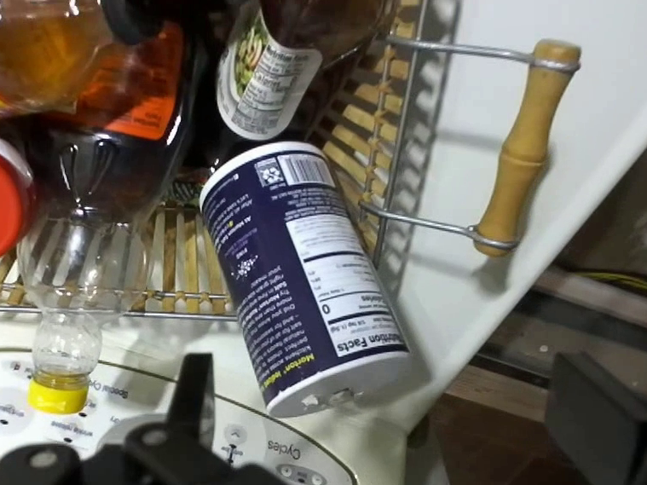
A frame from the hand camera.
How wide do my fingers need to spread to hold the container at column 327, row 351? 3.0 inches
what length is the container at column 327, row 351 5.8 inches
